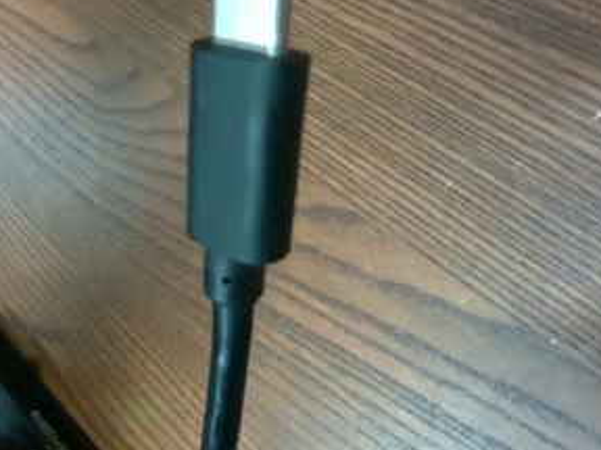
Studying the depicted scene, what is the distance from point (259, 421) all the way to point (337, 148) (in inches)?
5.01

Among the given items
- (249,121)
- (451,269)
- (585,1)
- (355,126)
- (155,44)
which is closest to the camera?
(249,121)

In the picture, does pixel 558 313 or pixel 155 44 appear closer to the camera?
pixel 558 313

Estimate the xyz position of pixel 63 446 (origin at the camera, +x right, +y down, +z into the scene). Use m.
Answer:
(-0.133, 0.124, 0.360)

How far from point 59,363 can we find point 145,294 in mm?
93

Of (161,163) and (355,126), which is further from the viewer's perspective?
(161,163)

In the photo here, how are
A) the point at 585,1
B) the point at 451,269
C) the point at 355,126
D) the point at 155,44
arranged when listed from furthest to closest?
1. the point at 155,44
2. the point at 355,126
3. the point at 451,269
4. the point at 585,1

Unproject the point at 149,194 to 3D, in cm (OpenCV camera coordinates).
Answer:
(-7.7, -1.5, 33.8)

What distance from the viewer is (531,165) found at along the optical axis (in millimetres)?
234

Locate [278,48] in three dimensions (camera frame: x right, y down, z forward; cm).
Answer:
(-0.3, -1.9, 7.5)

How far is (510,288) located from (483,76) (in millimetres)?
73

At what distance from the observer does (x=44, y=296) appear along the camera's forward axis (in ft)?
1.299

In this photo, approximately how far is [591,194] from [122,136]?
8.82 inches

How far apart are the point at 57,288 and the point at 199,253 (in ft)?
0.395

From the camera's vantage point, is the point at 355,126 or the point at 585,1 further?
the point at 355,126

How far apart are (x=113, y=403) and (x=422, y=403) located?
18.5 centimetres

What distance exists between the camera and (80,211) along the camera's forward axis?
1.216ft

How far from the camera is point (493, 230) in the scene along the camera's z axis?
24.1 centimetres

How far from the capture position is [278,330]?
29.5 centimetres

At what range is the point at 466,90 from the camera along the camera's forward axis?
0.245 meters

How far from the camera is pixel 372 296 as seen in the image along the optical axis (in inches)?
10.57

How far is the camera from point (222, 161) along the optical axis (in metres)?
0.080

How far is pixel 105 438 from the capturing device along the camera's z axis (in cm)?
36.9
